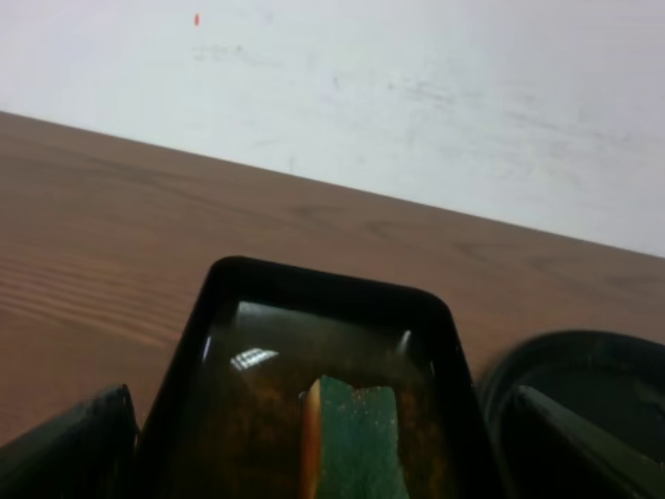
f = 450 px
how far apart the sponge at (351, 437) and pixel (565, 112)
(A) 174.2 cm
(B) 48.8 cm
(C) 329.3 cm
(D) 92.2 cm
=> B
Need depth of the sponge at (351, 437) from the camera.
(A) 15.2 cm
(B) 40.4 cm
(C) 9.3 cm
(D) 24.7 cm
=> D
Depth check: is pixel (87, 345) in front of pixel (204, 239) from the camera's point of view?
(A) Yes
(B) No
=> A
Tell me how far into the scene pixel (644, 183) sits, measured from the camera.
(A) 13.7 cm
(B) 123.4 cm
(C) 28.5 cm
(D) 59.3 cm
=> D
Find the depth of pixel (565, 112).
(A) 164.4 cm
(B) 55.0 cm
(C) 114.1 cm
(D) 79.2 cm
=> B
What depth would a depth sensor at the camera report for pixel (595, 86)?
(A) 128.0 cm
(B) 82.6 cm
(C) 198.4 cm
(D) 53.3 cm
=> D
